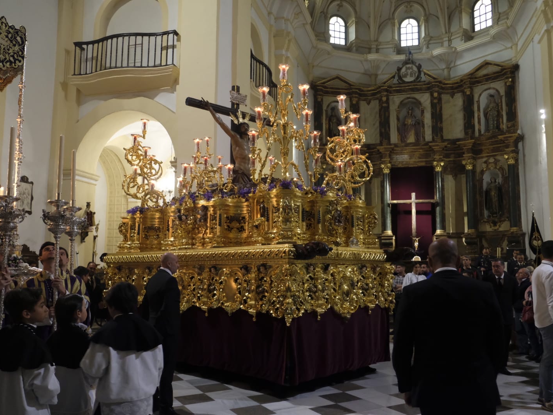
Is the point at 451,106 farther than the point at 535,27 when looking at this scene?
Yes

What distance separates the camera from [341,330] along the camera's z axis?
582 cm

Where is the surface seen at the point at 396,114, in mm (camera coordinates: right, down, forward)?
(4485, -3475, 19129)

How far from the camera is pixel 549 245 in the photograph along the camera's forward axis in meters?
4.88

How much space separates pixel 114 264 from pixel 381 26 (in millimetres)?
16490

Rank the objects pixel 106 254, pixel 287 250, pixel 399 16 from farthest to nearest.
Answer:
pixel 399 16
pixel 106 254
pixel 287 250

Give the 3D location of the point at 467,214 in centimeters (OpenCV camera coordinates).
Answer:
(652, 25, 1750)

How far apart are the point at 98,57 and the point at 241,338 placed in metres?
8.67

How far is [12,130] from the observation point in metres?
3.33

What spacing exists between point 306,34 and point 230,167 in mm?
12134

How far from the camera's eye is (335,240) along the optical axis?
5.98m

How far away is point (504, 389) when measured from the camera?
556 centimetres

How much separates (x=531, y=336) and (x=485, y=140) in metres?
11.6

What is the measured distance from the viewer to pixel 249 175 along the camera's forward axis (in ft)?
22.4

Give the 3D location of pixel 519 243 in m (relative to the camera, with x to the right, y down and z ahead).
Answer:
(7.49, 1.11, 15.81)

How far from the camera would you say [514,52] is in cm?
1718

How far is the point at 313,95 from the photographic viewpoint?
19247 millimetres

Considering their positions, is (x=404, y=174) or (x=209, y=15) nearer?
(x=209, y=15)

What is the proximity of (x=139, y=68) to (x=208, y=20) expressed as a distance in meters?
1.77

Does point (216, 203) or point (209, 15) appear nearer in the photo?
point (216, 203)

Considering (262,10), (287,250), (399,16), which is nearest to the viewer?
(287,250)

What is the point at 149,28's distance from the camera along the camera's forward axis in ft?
41.3

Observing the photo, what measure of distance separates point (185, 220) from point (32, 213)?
5590mm
